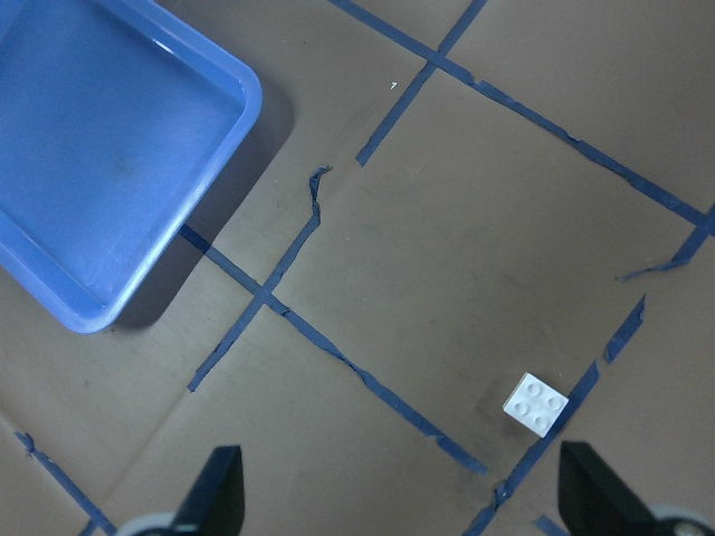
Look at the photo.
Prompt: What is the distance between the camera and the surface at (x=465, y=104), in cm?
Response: about 40.9 centimetres

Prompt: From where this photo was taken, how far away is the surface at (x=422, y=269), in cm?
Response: about 40.1 centimetres

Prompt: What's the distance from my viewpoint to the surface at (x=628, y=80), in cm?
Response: about 38.3 centimetres

